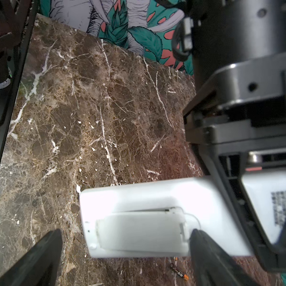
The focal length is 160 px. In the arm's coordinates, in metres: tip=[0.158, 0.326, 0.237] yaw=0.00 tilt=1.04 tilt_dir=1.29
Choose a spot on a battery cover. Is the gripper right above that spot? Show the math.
Battery cover: at (140, 230)
Going straight down, the gripper lands at: (110, 240)
Offset right in the image ≈ 0.015 m
Offset up in the image ≈ 0.006 m
Image right, in the arm's axes = (cos(yaw), sin(yaw)) = (cos(0.00), sin(0.00)) = (1.000, 0.000)
Image up, in the arm's axes = (-sin(yaw), cos(yaw)) = (0.000, 1.000)
Move = offset right * image right + offset up * image up = 0.015 * (1.000, 0.000) + 0.006 * (0.000, 1.000) = (0.015, 0.006) m
Goal = tip + move = (0.158, 0.326) + (0.015, 0.006) = (0.173, 0.332) m
Distance to move = sqrt(0.015^2 + 0.006^2) = 0.016 m
Lined up (within 0.02 m)? 0.016 < 0.02, so yes
